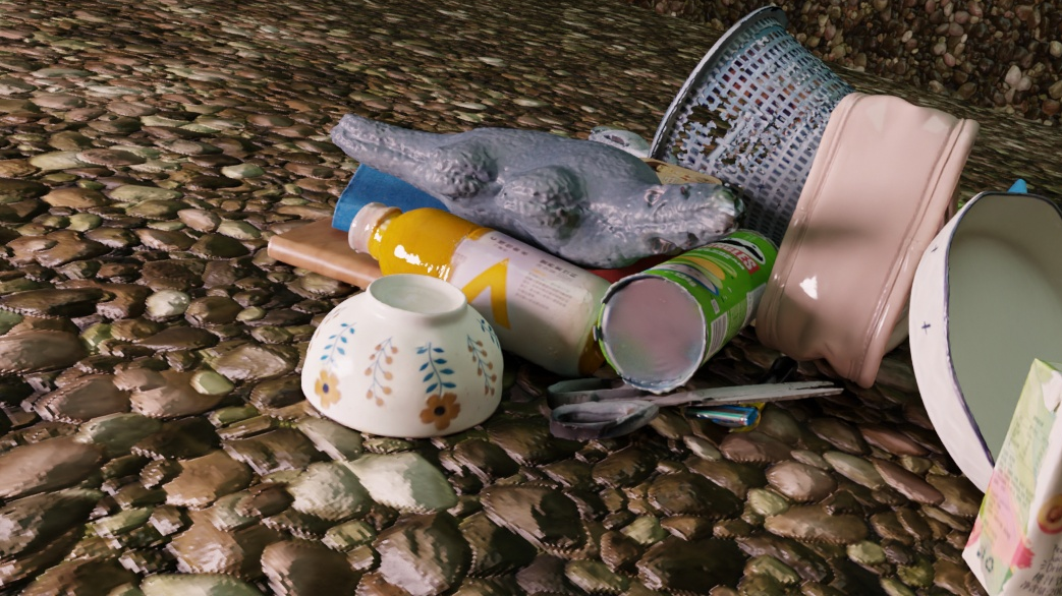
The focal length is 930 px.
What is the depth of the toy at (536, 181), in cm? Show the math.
Endpoints: (342, 118), (706, 244)
True span: about 26.8 cm
Apparent span = sqrt((706 - 342)^2 + (244 - 118)^2) = 385 px
Distance = focal length * true span / apparent span = 930 * 26.8 / 385 = 64.7 cm
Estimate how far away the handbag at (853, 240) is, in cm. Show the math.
Endpoints: (901, 98), (801, 361)
True span: about 20.9 cm
Apparent span = sqrt((901 - 801)^2 + (361 - 98)^2) = 281 px
Distance = focal length * true span / apparent span = 930 * 20.9 / 281 = 69.2 cm
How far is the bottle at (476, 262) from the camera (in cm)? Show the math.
Endpoints: (348, 235), (602, 354)
True span: about 18.4 cm
Apparent span = sqrt((602 - 348)^2 + (354 - 235)^2) = 280 px
Distance = focal length * true span / apparent span = 930 * 18.4 / 280 = 61.1 cm
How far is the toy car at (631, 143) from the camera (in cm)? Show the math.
Endpoints: (590, 132), (664, 162)
True span: about 9.9 cm
Apparent span = sqrt((664 - 590)^2 + (162 - 132)^2) = 80 px
Distance = focal length * true span / apparent span = 930 * 9.9 / 80 = 115.1 cm
